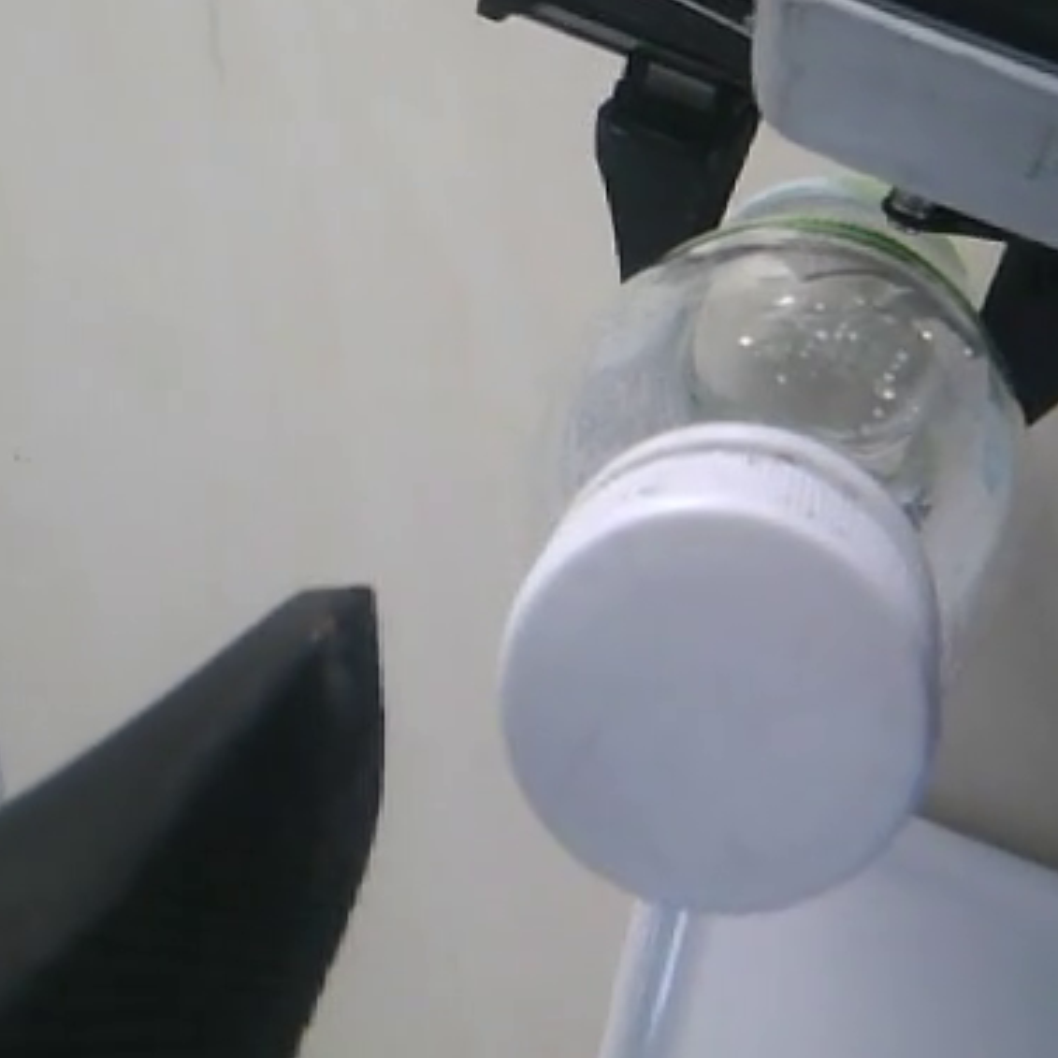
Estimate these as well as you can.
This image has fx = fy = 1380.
Viewed in portrait after an anticlockwise quarter-turn, does the white bottle cap at (722, 655) lie toward the top or bottom? Format: JSON
Answer: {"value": "top"}
Which half of the picture (right or left) would you mask so that the white bottle cap at (722, 655) stays visible? Format: JSON
Answer: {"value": "left"}
